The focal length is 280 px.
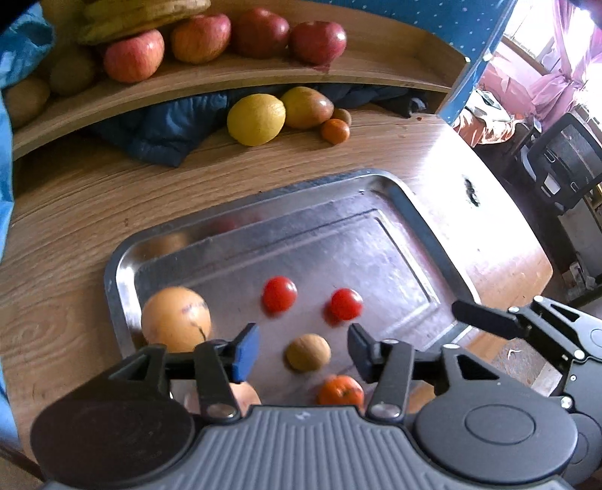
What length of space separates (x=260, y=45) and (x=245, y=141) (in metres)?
0.12

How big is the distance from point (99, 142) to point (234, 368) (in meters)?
0.30

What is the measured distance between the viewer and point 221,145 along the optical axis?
277 millimetres

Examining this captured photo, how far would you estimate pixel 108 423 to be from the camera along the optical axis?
0.04 m

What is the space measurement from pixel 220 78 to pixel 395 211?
0.744 ft

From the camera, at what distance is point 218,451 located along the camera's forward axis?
41mm

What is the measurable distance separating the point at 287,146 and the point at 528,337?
0.29 metres

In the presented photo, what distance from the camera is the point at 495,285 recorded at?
27.2 cm

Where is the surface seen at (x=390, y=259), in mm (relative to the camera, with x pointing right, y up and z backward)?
(83, -13, -250)

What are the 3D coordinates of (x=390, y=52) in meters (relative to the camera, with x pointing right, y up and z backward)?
(0.153, 0.335, -0.383)

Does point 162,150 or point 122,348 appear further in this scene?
point 162,150

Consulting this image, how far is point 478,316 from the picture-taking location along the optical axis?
0.15 m

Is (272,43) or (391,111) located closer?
(272,43)

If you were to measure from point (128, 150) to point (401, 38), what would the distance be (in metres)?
0.46

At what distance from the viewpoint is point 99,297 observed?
0.574 feet

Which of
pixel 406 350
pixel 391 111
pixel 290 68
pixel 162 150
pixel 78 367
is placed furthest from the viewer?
pixel 391 111

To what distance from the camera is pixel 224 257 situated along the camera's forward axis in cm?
21.6

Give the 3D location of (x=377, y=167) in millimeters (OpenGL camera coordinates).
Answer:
(89, 92, -313)

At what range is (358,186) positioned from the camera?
27.9cm

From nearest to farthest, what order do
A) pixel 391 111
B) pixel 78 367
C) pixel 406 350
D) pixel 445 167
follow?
1. pixel 406 350
2. pixel 78 367
3. pixel 445 167
4. pixel 391 111

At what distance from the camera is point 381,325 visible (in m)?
0.22

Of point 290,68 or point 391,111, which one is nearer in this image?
point 290,68

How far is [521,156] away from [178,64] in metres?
1.75
